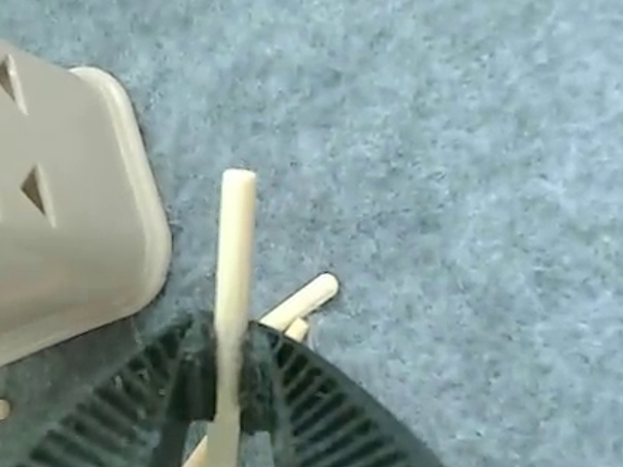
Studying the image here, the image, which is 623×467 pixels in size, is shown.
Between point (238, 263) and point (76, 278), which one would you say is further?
point (76, 278)

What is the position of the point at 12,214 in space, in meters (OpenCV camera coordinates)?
(-0.058, -0.004, 0.127)

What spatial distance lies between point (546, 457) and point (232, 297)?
0.07m

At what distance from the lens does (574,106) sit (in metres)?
0.14

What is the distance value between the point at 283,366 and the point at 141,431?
0.03m

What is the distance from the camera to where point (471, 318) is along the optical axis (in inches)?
5.88

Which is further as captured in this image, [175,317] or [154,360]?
[175,317]

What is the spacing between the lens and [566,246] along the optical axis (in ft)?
0.47

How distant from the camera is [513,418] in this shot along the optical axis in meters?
0.15

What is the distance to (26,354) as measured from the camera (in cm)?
18.7

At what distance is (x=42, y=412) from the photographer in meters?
0.19

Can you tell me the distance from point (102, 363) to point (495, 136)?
0.12m

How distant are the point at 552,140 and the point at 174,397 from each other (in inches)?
3.73

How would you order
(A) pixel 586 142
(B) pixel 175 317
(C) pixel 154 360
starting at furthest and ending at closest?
(B) pixel 175 317 → (A) pixel 586 142 → (C) pixel 154 360

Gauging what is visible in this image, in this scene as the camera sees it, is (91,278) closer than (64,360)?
Yes

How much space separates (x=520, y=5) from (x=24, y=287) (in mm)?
122

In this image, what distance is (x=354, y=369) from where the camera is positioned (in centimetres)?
15.8

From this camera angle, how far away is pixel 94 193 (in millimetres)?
157

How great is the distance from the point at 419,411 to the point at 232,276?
5.7 cm

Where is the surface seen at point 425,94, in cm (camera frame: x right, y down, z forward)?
(2.6, -3.2, 15.6)

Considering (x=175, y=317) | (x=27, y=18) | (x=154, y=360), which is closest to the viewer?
(x=154, y=360)

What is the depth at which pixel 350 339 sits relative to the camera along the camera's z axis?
15.8cm

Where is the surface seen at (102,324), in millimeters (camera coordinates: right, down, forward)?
(-56, 25, 179)
